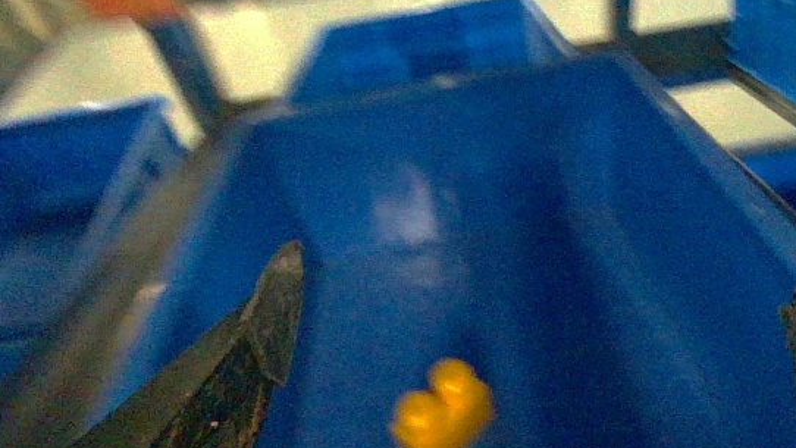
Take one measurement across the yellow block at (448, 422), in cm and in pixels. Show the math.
Real span ≈ 5.3 cm
Edges: (417, 391), (471, 445)
Span in pixels = √((471 - 417)² + (445 - 391)²) = 76 px
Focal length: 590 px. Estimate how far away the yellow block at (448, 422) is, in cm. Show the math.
Depth = focal length · real span / span in pixels = 590 · 5.3 / 76 = 41.1 cm
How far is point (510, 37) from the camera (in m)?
0.950
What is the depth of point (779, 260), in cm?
28.7
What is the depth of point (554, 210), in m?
0.603
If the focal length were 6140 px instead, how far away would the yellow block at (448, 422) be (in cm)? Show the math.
Depth = focal length · real span / span in pixels = 6140 · 5.3 / 76 = 428.2 cm
